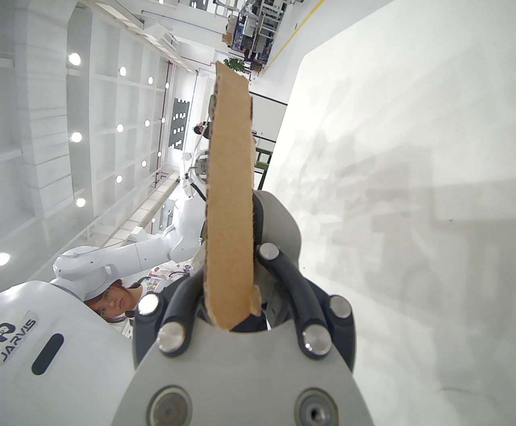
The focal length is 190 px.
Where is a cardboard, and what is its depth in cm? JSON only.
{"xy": [231, 295], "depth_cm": 7.3}
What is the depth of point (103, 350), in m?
0.347
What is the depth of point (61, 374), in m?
0.276
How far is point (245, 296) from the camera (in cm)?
7.5
